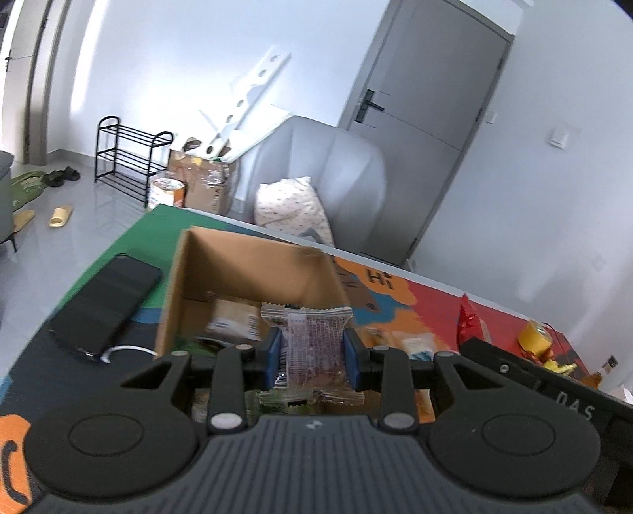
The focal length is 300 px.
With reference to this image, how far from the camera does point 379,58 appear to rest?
144.8 cm

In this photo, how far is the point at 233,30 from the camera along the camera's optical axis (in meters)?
1.358

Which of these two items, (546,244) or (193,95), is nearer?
(546,244)

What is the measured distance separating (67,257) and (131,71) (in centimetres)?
138.5

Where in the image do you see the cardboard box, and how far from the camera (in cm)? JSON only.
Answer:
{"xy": [253, 273], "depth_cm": 32.2}

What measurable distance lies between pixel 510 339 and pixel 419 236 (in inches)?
64.66

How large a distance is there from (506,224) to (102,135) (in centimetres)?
272.9

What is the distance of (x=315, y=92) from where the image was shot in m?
1.596

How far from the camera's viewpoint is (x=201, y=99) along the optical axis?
5.266 feet

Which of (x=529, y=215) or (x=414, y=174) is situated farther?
(x=414, y=174)

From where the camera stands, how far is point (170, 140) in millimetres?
1561

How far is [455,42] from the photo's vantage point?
132.2 cm

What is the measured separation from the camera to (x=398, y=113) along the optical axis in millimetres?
1638

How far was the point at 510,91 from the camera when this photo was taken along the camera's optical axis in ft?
4.153

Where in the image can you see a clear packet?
[313, 344]

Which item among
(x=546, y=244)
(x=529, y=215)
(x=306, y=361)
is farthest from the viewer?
(x=529, y=215)

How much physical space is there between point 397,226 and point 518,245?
1042 millimetres

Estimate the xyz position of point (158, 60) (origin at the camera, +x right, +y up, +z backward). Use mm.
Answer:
(-1058, 1399, -1435)

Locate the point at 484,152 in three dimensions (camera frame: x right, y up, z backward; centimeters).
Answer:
(105.5, 69.9, -149.9)
